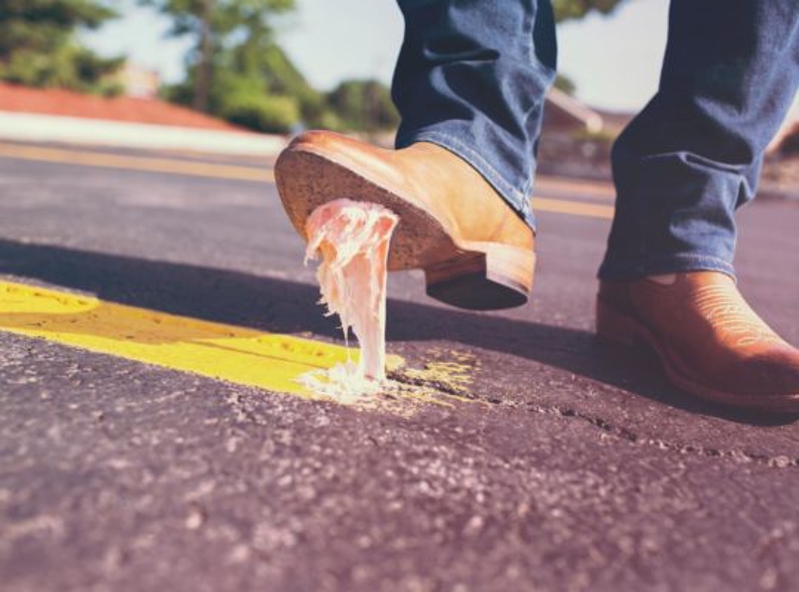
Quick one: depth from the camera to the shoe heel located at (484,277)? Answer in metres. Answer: 1.081 m
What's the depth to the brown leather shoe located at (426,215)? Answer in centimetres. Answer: 99.5 cm
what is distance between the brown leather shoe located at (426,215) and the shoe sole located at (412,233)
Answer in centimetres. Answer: 2.5 cm
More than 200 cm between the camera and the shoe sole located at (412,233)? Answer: No
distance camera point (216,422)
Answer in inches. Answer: 34.5 in
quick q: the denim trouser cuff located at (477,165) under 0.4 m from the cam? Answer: No
